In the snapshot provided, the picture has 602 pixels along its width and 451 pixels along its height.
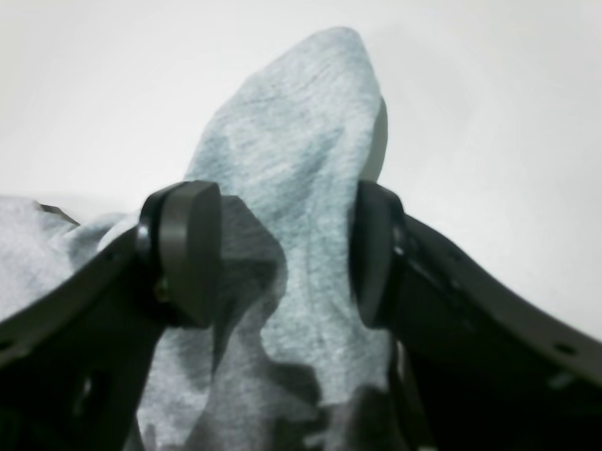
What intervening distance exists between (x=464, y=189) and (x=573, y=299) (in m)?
0.050

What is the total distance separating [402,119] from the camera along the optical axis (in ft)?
0.459

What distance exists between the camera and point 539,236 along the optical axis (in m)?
0.118

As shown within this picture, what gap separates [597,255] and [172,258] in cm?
13.1

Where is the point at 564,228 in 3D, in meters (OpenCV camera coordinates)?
(0.090, 0.001, 0.116)

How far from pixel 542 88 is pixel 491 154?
29 millimetres

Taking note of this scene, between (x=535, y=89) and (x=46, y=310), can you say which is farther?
(x=535, y=89)

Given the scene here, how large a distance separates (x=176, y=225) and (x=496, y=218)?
10.8 centimetres

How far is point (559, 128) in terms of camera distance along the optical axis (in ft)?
0.394

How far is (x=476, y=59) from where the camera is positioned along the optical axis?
13.3cm

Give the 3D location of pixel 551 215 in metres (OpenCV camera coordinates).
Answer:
(0.086, -0.004, 0.118)

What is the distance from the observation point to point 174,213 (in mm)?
80

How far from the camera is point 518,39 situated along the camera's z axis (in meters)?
0.129

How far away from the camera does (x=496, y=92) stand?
129 mm

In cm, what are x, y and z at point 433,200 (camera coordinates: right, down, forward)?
(5.1, -0.9, 13.1)

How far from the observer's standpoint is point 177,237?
79 millimetres

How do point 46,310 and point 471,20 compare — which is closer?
point 46,310

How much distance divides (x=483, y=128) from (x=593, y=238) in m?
0.053

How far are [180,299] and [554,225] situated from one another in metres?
0.122

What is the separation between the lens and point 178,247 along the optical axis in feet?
0.260
